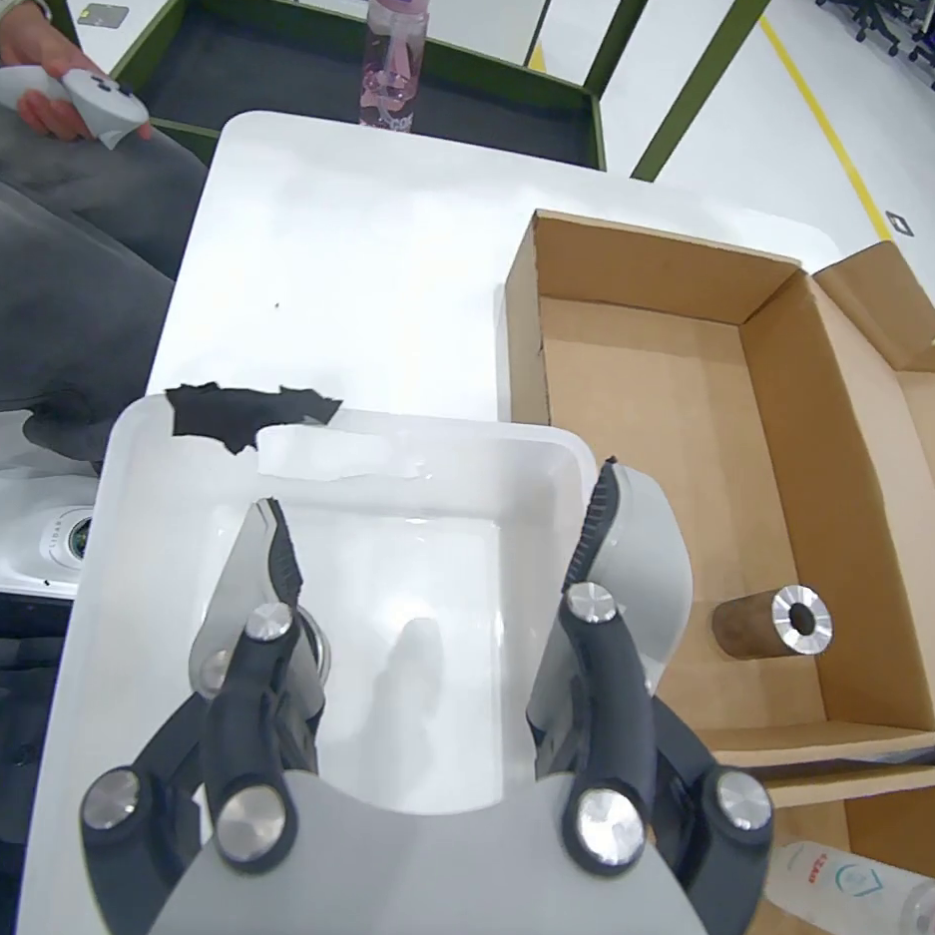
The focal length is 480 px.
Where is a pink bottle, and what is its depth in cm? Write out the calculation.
Location: (391, 58)
Endpoints: (364, 55), (422, 61)
Size in pixels = sqrt((422 - 364)**2 + (61 - 55)**2) = 58 px
Actual size ~ 7.4 cm
Depth = focal length * actual size / size in pixels = 480 * 7.4 / 58 = 61.2 cm
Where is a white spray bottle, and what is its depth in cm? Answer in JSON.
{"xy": [889, 919], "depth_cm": 17.7}
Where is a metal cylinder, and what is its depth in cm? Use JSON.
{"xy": [776, 623], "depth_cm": 25.1}
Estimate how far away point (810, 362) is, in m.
0.323
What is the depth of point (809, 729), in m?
0.258
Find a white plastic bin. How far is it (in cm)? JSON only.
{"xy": [127, 507], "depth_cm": 18.1}
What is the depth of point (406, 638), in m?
0.265
